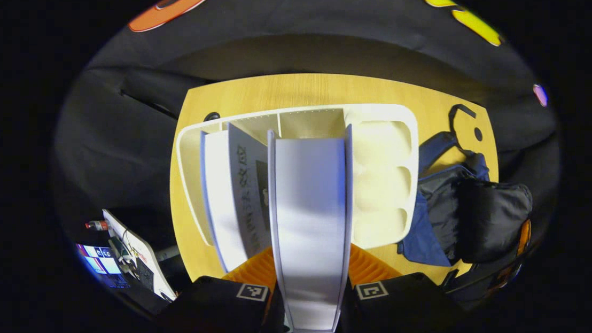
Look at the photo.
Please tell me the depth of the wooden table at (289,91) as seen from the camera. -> 0.370 metres
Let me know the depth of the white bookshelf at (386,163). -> 0.183 metres
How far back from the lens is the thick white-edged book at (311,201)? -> 0.091 metres
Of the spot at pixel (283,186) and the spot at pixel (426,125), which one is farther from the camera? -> the spot at pixel (426,125)
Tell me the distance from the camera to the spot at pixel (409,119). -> 0.166 metres
